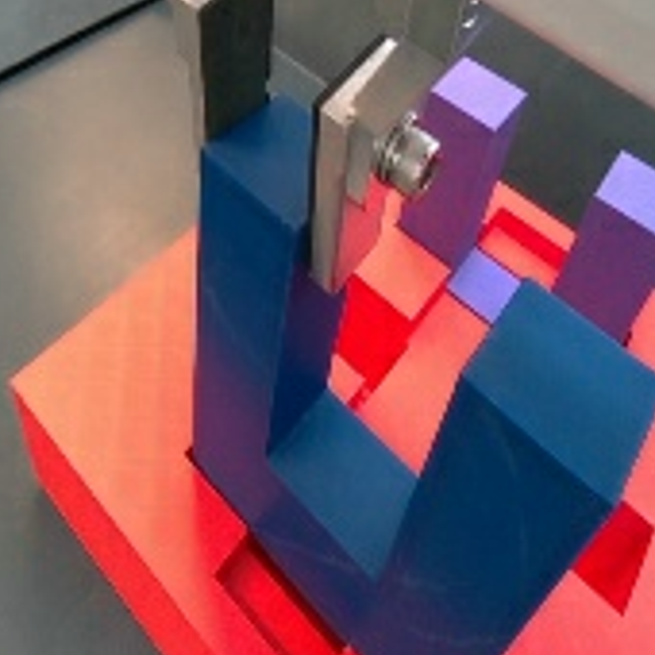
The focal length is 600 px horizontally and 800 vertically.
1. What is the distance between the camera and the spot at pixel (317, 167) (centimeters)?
Approx. 12.0 centimeters.
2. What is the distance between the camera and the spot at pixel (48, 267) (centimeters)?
Approx. 31.0 centimeters.
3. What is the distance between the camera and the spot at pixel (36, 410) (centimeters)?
Approx. 20.5 centimeters.
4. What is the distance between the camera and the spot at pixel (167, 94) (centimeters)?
Approx. 40.8 centimeters.
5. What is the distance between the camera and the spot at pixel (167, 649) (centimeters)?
Approx. 21.2 centimeters.
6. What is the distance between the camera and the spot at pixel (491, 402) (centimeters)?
Approx. 11.4 centimeters.
